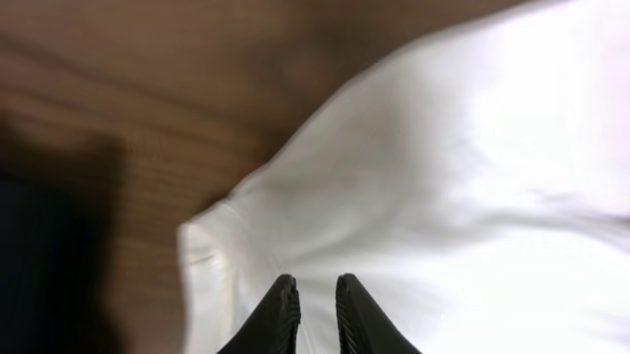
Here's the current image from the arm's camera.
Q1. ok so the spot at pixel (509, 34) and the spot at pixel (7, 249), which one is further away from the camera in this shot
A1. The spot at pixel (509, 34) is the more distant one.

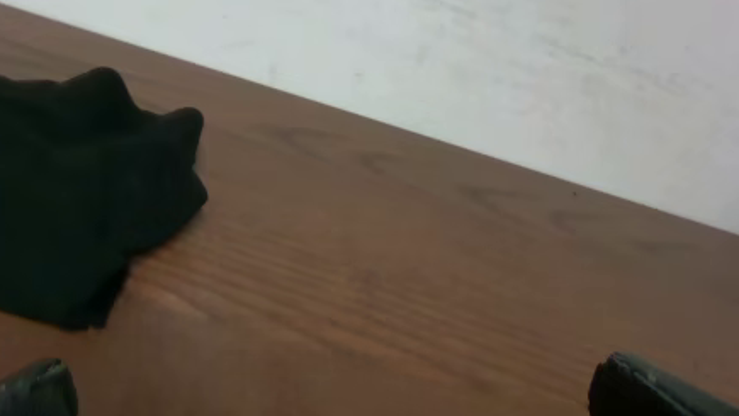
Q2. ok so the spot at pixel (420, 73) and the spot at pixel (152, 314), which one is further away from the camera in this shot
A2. The spot at pixel (420, 73) is the more distant one.

